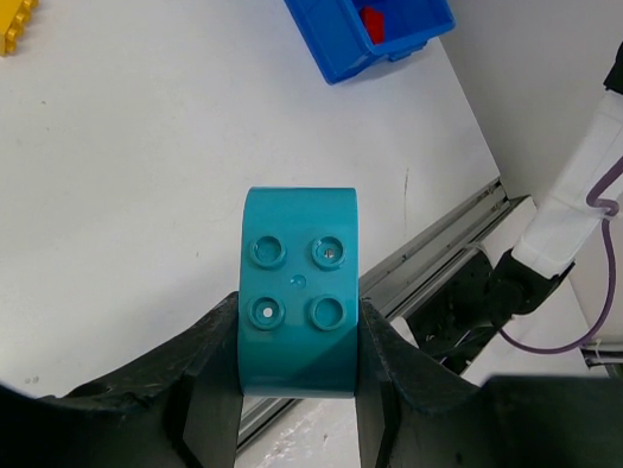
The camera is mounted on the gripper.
* **range to the teal lego near (299, 304) (centimeters):** 12.4
* **pixel (380, 444) z distance from camera (centimeters):** 8.4
* **sensor-to-pixel (302, 156) distance (centimeters):** 53.9
